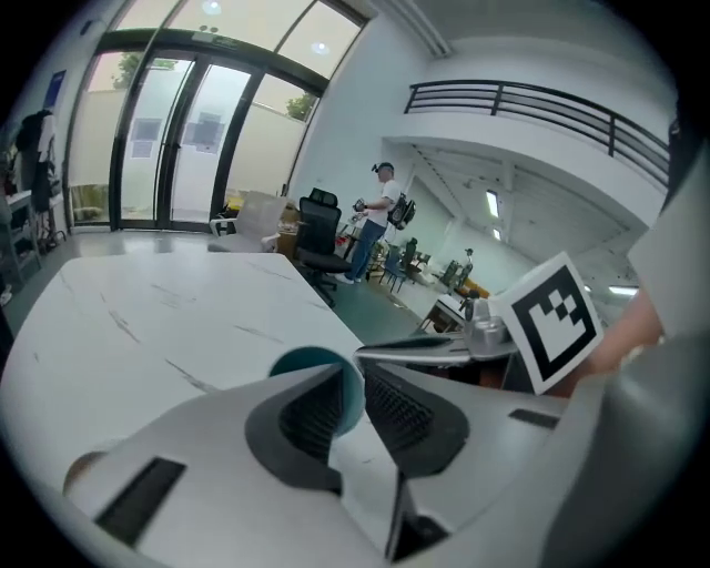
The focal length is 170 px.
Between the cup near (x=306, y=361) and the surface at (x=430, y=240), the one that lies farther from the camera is the surface at (x=430, y=240).
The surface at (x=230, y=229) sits 151 centimeters from the camera.
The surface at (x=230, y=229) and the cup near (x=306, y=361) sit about 197 centimeters from each other.
